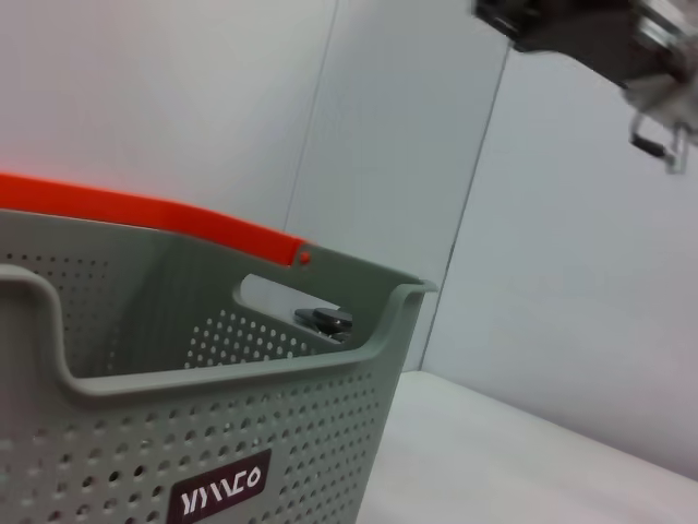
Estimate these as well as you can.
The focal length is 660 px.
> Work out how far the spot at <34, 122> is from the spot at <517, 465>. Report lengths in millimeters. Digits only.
559
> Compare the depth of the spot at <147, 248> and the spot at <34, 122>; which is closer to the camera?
spot at <34, 122>
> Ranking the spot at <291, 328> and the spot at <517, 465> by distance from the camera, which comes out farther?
spot at <517, 465>
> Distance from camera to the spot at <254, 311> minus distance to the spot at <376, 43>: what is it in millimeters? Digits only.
-185
